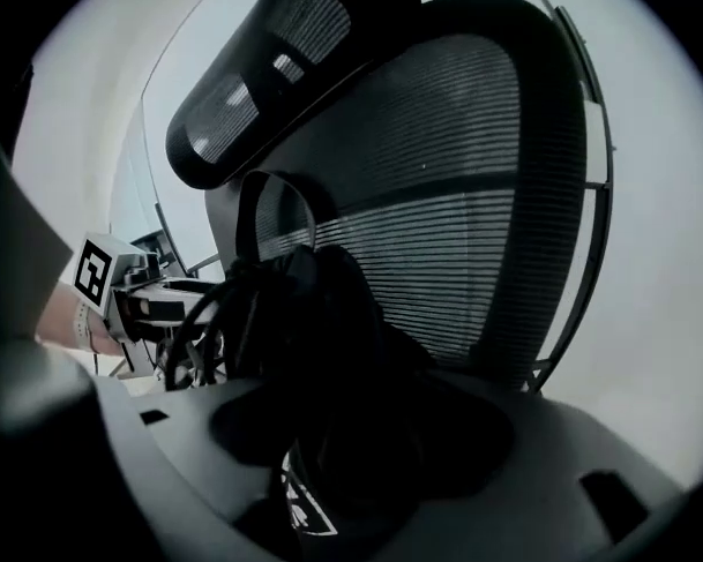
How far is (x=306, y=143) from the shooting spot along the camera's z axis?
14.4 centimetres

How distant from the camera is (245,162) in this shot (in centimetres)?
20.3

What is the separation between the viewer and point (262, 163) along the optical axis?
184 millimetres

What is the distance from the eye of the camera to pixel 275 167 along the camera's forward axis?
0.578 ft

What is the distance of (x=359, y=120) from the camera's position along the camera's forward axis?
111 millimetres
